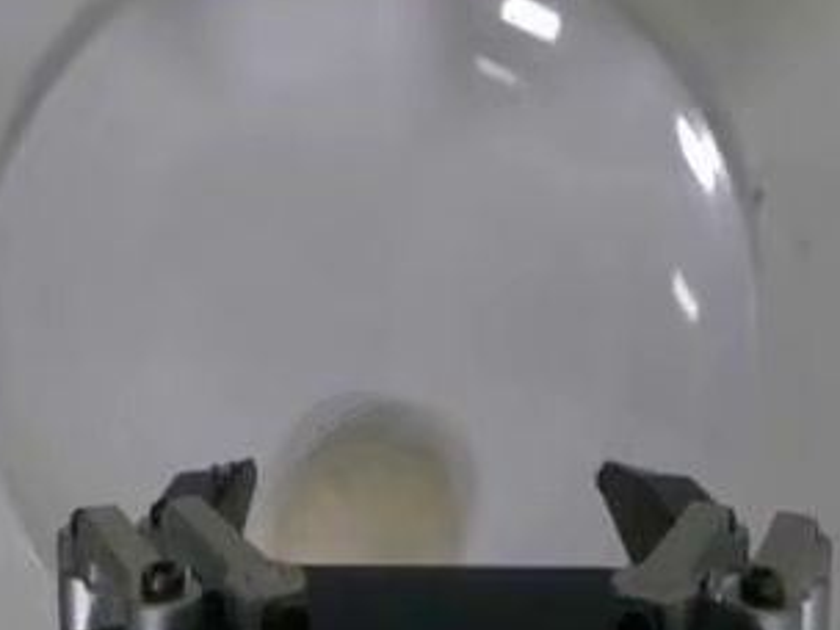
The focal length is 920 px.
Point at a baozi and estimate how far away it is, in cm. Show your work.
Position in the image: (377, 487)
Edge pixels: (280, 482), (465, 482)
Apparent span = 465 − 280 = 185 px
Physical span ≈ 7.8 cm
Distance = focal length × physical span ÷ apparent span = 920 × 7.8 ÷ 185 = 38.8 cm
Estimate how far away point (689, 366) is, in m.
0.407
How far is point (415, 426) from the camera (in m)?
0.384
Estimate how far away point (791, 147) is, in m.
0.410
